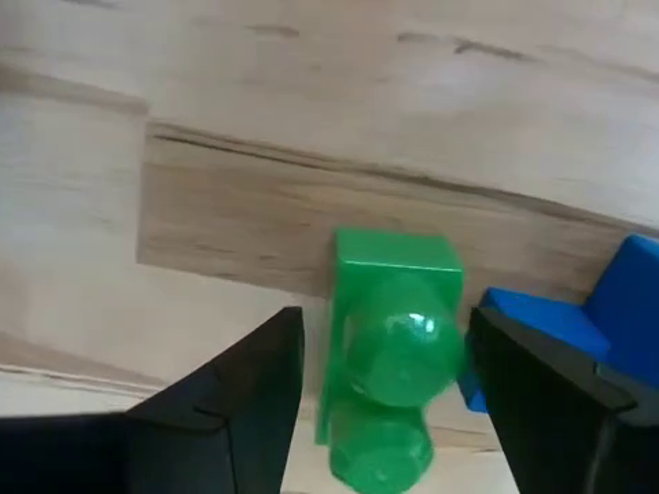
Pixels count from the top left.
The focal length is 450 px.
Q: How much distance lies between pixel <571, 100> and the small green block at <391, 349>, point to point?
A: around 7.8 cm
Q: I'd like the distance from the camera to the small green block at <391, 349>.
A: around 9.4 cm
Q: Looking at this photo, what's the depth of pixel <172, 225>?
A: around 12.2 cm
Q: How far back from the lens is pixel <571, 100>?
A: around 11.0 cm
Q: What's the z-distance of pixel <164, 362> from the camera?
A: around 14.3 cm
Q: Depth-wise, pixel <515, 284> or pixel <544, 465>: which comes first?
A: pixel <544, 465>
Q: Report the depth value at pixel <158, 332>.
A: around 13.7 cm
